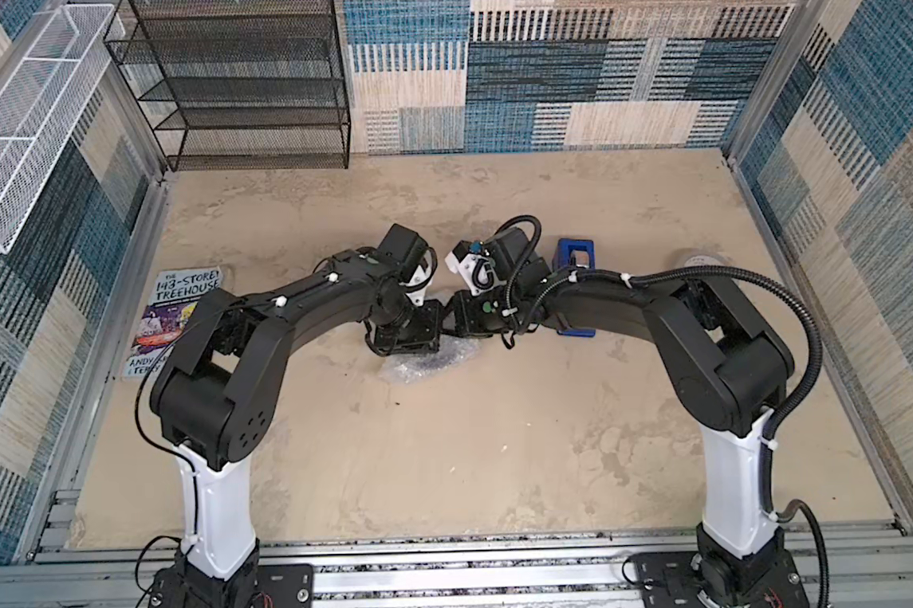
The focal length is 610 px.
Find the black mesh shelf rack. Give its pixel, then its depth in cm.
(251, 78), 112.6 cm
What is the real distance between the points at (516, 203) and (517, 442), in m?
0.460
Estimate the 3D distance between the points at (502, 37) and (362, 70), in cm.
26.2
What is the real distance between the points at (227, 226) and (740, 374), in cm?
90.0
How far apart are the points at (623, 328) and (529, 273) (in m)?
0.189
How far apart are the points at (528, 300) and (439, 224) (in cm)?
38.0
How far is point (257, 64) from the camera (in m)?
1.102
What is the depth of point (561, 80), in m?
1.144
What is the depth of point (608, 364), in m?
0.952
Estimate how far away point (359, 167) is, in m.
1.231
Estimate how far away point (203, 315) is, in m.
0.535
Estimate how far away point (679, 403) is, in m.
0.578
